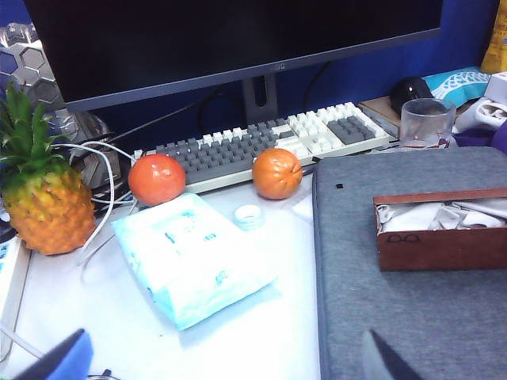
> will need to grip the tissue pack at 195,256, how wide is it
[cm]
12.7 cm
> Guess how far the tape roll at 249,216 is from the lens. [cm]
49.8 cm
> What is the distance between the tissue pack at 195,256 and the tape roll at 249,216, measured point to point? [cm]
12.2 cm
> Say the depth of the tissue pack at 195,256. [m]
0.396 m
